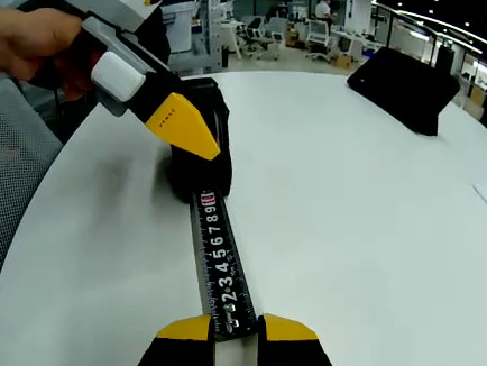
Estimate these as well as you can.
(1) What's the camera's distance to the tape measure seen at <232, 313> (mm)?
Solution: 111 millimetres
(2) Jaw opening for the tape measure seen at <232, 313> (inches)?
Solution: 0.9 inches
